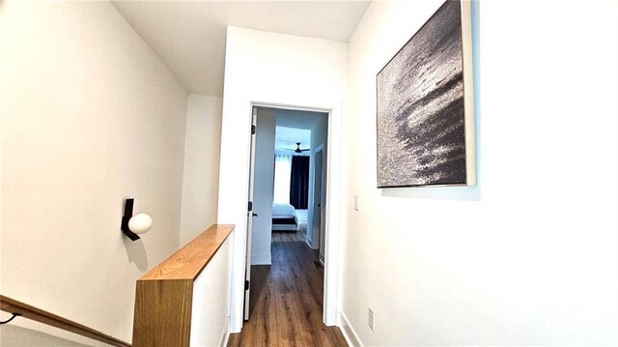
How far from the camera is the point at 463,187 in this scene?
3.24ft

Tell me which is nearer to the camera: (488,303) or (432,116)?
(488,303)

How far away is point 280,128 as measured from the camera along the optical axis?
19.0 ft

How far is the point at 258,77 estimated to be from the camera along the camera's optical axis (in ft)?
7.36

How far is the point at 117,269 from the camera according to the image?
86.2 inches

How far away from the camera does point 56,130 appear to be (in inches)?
61.0

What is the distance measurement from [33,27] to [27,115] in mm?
477

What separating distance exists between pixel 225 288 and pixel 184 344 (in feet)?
3.34

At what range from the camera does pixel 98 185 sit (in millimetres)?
1948

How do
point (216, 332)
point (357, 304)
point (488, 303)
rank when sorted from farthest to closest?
point (357, 304) > point (216, 332) > point (488, 303)

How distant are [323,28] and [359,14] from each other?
339mm

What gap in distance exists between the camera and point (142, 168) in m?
2.58

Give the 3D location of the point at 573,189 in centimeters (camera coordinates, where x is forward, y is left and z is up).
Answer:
(63, -66, -4)

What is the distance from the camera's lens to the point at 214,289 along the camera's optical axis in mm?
1505

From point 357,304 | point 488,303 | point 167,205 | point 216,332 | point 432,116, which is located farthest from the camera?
point 167,205

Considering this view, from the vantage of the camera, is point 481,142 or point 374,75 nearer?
point 481,142

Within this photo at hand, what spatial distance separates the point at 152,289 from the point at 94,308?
5.16 feet

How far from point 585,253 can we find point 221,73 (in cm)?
346

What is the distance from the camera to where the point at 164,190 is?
3.13 m

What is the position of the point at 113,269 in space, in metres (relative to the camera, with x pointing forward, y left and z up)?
(2.13, 1.64, -0.80)

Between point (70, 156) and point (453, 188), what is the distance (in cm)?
225

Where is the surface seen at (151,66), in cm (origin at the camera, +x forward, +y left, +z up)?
(268, 166, 113)

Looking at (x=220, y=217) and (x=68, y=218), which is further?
(x=220, y=217)
